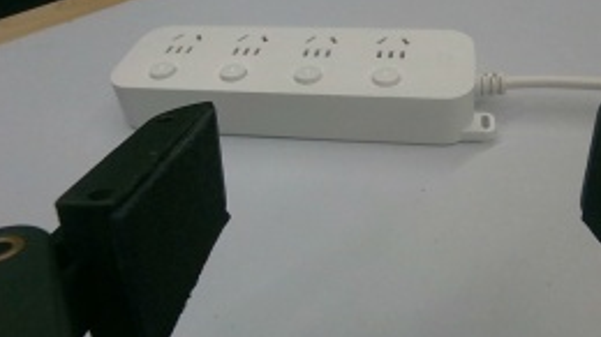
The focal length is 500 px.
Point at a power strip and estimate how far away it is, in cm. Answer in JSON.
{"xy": [354, 84], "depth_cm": 26.0}
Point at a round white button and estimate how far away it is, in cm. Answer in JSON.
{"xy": [306, 75], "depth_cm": 26.6}
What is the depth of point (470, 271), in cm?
20.6
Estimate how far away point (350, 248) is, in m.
0.219
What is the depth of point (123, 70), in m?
0.282
